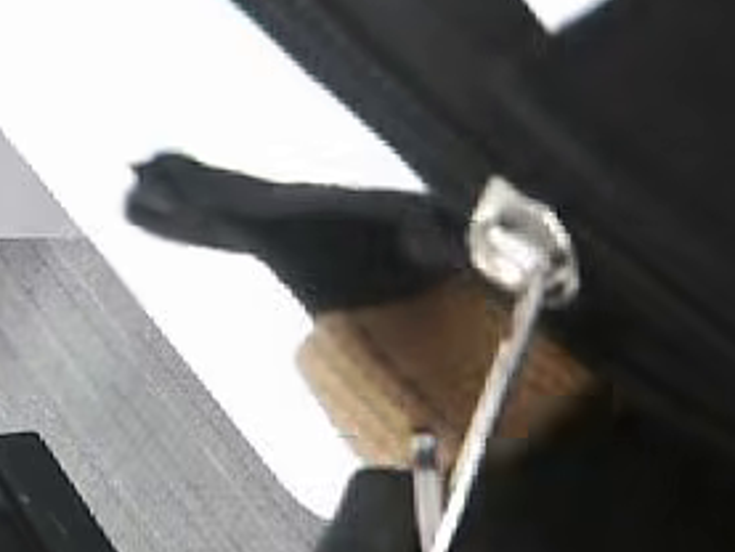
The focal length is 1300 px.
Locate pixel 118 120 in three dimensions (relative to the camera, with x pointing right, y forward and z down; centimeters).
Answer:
(-9.5, 50.8, -5.9)

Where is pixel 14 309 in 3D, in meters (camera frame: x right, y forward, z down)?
(-0.523, 1.978, 0.050)

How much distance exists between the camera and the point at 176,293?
1.635 ft

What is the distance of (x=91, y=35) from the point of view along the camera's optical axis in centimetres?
51.4

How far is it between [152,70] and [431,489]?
39.6 centimetres

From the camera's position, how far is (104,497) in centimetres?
183.4

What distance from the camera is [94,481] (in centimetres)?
185.3

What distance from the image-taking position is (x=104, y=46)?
508 millimetres

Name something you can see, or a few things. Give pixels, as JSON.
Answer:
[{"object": "zipper", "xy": [524, 237]}]

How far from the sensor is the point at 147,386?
1731mm

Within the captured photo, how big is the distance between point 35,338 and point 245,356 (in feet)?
5.036

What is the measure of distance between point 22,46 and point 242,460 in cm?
109.1

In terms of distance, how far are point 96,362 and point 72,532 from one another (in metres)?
1.365

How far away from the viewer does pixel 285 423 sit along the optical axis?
45.6 centimetres

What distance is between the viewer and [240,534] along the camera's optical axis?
161.6 centimetres
